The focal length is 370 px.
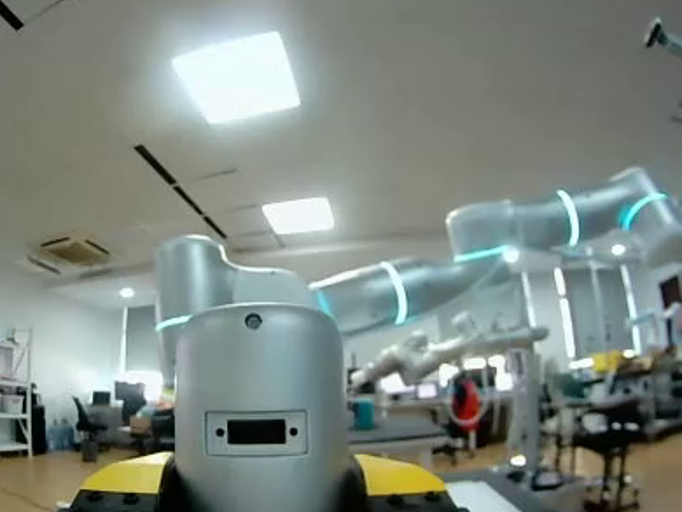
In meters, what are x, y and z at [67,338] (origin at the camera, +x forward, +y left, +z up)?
(4.296, 4.012, -1.145)

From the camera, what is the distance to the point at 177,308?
1.307ft

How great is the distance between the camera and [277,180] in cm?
302.2

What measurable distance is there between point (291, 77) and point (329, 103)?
0.391 m

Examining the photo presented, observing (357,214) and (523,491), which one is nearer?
(523,491)

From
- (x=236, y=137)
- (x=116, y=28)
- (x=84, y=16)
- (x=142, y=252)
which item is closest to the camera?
(x=84, y=16)

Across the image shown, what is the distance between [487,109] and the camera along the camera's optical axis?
236.0 cm

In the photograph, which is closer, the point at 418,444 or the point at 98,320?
the point at 418,444

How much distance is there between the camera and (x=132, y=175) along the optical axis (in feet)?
8.456

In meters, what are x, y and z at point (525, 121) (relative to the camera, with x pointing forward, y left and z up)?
(2.462, -1.441, 1.044)

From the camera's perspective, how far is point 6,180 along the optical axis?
2.114 meters

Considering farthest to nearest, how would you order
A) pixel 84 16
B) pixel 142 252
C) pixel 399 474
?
pixel 142 252
pixel 84 16
pixel 399 474

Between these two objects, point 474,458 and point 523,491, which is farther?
point 474,458

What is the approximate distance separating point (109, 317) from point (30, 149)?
414.1 centimetres

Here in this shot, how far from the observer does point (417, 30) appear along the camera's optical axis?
1.755 m

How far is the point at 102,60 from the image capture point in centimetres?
153.5

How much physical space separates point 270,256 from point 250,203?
43.67 inches

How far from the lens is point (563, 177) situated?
10.320 ft

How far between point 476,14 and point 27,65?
250.1 centimetres

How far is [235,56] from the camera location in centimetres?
170.9

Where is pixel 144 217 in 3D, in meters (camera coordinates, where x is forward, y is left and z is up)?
(3.206, 1.868, 0.414)

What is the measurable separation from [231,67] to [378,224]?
251.4 centimetres

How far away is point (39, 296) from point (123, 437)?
2.431 m
